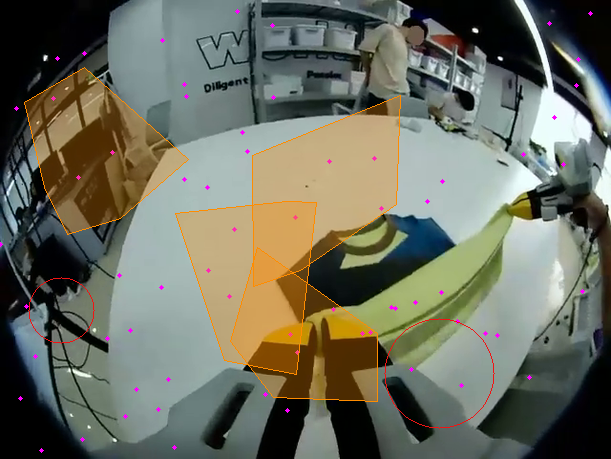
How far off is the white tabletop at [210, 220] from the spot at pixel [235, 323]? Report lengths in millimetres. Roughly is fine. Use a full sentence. The distance of the spot at pixel [235, 323] from the white tabletop at [210, 220] is about 231 mm.
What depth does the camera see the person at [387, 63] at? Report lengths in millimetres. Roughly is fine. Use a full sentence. The camera is separated from the person at [387, 63] by 1048 mm.
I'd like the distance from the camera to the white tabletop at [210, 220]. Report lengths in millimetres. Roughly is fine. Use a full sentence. The z-distance from the camera to the white tabletop at [210, 220] is 387 mm.
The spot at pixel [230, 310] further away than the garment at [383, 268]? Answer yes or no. no
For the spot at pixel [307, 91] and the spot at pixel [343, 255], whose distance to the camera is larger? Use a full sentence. For the spot at pixel [307, 91] versus the spot at pixel [343, 255], the deeper object is the spot at pixel [307, 91].
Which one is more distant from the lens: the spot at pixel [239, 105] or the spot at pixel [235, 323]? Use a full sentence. Of the spot at pixel [239, 105] and the spot at pixel [235, 323], the more remote from the camera is the spot at pixel [239, 105].
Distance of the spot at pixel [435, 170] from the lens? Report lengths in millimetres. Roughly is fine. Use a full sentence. The distance from the camera to the spot at pixel [435, 170] is 556 mm.
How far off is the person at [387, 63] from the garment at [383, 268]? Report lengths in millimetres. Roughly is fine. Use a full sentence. The garment at [383, 268] and the person at [387, 63] sit about 1560 mm from each other.
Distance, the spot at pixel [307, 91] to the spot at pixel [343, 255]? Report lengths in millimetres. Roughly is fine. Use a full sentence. In the real scene, the spot at pixel [307, 91] and the spot at pixel [343, 255] are separated by 2473 mm, point to point.
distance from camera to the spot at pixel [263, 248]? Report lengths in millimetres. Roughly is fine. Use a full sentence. Measured from the camera, the spot at pixel [263, 248] is 339 mm away.
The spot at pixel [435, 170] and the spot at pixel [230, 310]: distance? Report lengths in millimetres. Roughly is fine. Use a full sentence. Between the spot at pixel [435, 170] and the spot at pixel [230, 310], the distance is 681 mm.
